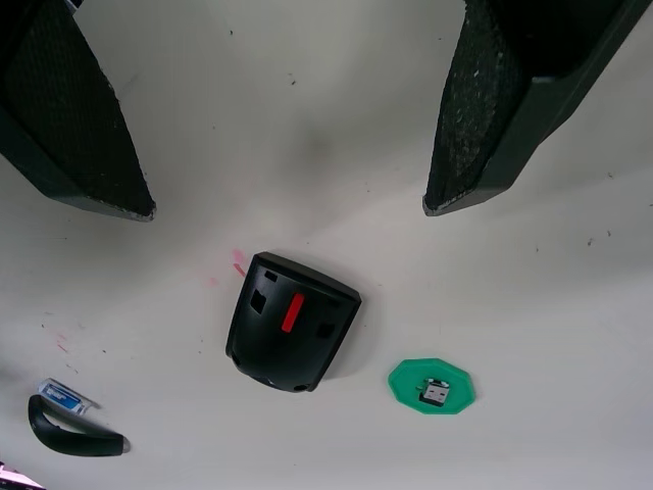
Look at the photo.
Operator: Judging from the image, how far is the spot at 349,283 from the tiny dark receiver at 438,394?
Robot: The spot at 349,283 and the tiny dark receiver at 438,394 are 7.4 centimetres apart.
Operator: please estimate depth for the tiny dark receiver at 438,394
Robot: Measured from the camera, the tiny dark receiver at 438,394 is 20.2 centimetres away.
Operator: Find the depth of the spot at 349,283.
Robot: The distance from the camera to the spot at 349,283 comes out to 19.0 centimetres.
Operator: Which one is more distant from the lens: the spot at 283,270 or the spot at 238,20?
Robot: Checking the spot at 283,270 against the spot at 238,20, the farther from the camera turns out to be the spot at 283,270.
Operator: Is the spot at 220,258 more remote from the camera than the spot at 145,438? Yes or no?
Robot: no
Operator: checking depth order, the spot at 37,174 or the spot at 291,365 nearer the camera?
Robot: Between the spot at 37,174 and the spot at 291,365, the lens is nearest to the spot at 37,174.
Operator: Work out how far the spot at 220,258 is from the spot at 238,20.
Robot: Going straight from the spot at 220,258 to the spot at 238,20 covers 10.9 centimetres.
